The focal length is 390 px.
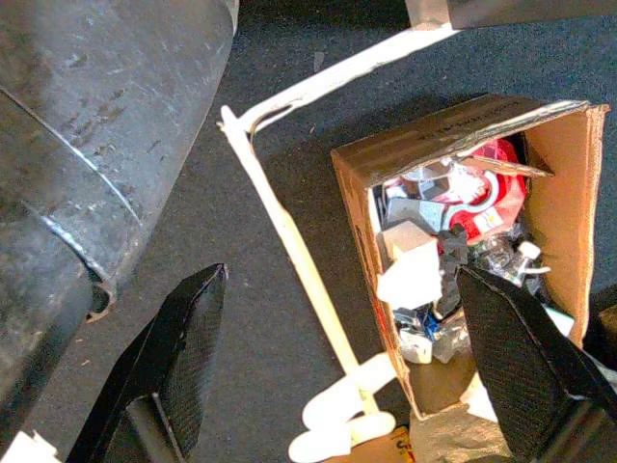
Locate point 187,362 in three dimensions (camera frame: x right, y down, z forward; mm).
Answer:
(-24, 27, 77)

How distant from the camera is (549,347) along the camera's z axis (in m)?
0.075

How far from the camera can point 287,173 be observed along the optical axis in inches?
22.16

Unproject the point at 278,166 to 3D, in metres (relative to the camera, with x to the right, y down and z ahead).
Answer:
(-0.043, -0.085, 0.556)

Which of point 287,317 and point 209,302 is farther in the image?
point 287,317

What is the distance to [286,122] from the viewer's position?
53.5cm

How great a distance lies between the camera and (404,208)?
52.6 centimetres

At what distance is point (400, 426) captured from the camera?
75.0cm

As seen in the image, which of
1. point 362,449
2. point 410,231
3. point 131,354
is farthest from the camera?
point 362,449

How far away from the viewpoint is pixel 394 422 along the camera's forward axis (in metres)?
0.744

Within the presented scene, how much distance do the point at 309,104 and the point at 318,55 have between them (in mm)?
65

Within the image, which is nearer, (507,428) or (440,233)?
(507,428)

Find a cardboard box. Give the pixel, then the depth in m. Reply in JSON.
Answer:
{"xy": [453, 242], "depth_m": 0.496}

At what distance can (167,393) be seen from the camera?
0.222 ft

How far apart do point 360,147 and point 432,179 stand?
109mm

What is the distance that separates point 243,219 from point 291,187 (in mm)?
84

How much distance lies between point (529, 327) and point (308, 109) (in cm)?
49.1

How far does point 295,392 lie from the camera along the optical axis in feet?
2.331
